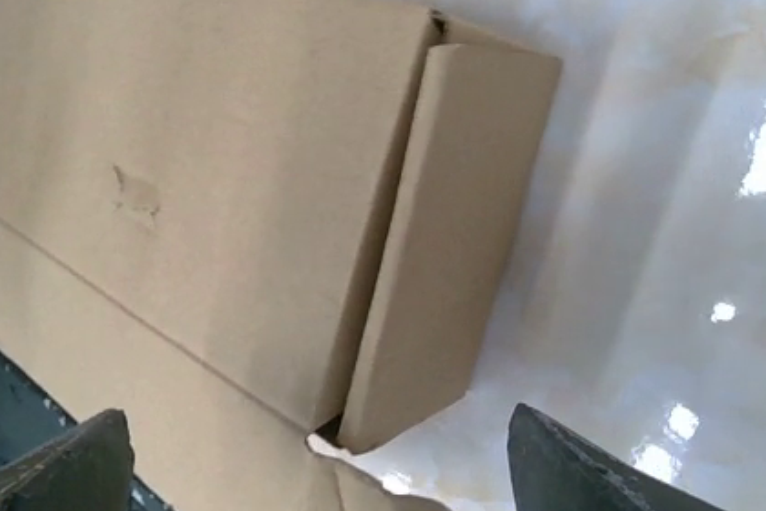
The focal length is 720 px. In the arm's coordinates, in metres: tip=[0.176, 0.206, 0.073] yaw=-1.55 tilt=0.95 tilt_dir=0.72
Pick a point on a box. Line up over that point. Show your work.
Box: pixel (248, 181)
Spot straight below the gripper: (361, 407)
Gap right in the image ≈ -0.029 m
Gap up in the image ≈ 0.049 m
Image right, in the arm's axes = (cos(yaw), sin(yaw)) = (cos(-1.55), sin(-1.55)) = (0.021, -1.000)
Image up, in the arm's axes = (-sin(yaw), cos(yaw)) = (1.000, 0.021)
Move = gap right * image right + gap up * image up = -0.029 * (0.021, -1.000) + 0.049 * (1.000, 0.021) = (0.048, 0.030) m
New position = tip + move = (0.176, 0.206) + (0.048, 0.030) = (0.224, 0.236) m
Length of the move = sqrt(0.048^2 + 0.030^2) = 0.057 m
Lined up already (within 0.02 m)? 0.057 >= 0.02, so no
